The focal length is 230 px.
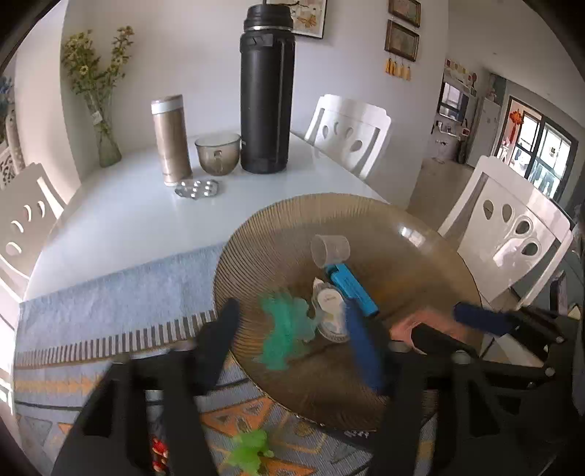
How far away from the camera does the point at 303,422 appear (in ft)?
0.491

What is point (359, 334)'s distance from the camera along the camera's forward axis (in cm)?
8.9

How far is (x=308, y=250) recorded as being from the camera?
10.78 inches

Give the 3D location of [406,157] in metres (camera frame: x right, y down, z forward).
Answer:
(0.760, -0.570, 1.252)

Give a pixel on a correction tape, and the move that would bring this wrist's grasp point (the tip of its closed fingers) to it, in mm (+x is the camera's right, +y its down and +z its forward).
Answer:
[330,311], offset (42, 33, 88)

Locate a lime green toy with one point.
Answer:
(252, 454)

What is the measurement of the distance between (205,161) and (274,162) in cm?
14.7

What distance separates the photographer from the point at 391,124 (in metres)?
0.498

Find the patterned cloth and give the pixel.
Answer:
[91,311]

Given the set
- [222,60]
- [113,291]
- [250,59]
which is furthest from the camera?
[222,60]

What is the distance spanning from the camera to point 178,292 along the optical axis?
0.241m

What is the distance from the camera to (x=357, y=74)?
786mm

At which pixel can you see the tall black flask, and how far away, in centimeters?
[267,91], 34.7 centimeters

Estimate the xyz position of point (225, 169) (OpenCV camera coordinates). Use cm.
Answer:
(-14.0, -16.2, 45.4)

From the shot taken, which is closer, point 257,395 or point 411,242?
point 257,395

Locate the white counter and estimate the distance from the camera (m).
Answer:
(128, 219), 0.340 m

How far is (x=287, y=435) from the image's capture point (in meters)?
0.140

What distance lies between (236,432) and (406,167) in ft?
5.263

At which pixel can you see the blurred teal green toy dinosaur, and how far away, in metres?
(289, 330), 0.202 metres

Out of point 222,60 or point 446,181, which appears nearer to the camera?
point 222,60

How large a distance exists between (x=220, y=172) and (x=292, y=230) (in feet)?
0.921

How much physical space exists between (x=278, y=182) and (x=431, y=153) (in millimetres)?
3996

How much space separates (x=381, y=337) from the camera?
8.2cm
